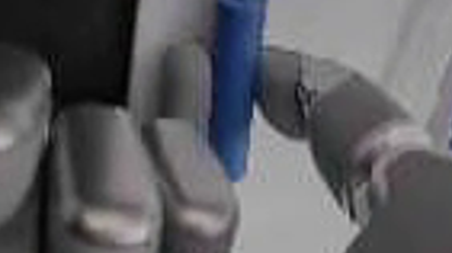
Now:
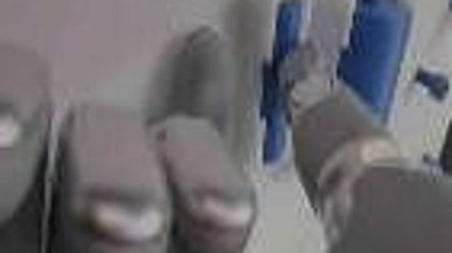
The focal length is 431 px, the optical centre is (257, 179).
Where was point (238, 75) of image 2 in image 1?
[407, 58]
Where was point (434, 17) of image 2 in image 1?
out of view
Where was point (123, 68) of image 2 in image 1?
out of view
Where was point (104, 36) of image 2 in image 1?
out of view
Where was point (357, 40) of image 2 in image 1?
out of view
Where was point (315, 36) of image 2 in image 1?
out of view
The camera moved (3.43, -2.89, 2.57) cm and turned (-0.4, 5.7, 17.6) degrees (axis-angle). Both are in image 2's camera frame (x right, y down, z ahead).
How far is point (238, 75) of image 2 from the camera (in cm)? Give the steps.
Same point in image 1: (407, 58)
Lens distortion: too large to triangulate
Depth ≈ 14.4 cm
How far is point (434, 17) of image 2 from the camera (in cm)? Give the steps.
Same point in image 1: out of view, so can't triangulate
Depth ≈ 23.5 cm
